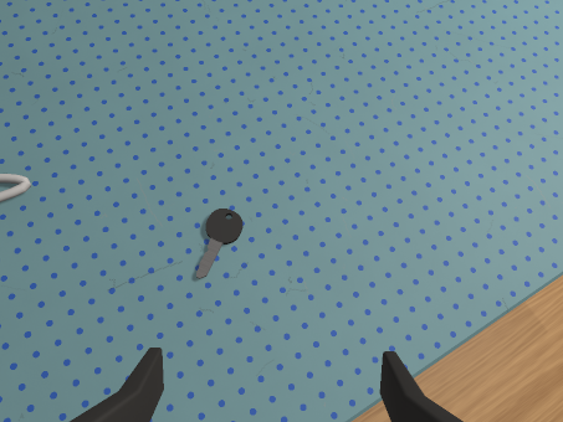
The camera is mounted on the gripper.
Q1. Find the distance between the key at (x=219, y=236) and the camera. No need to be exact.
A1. 0.26m

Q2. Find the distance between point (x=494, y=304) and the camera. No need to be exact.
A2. 0.26m

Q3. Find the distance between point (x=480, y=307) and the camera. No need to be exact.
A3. 0.26m

